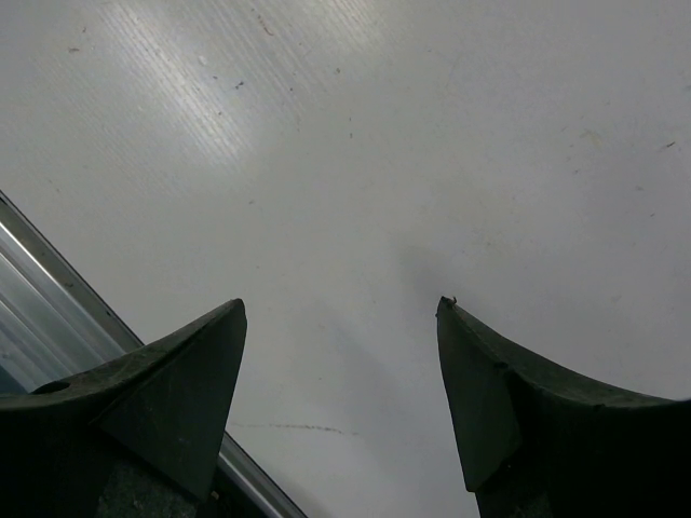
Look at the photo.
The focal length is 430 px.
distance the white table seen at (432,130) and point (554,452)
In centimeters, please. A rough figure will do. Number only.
23
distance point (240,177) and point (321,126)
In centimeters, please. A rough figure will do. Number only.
6
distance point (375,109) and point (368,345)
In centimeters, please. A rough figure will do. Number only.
16
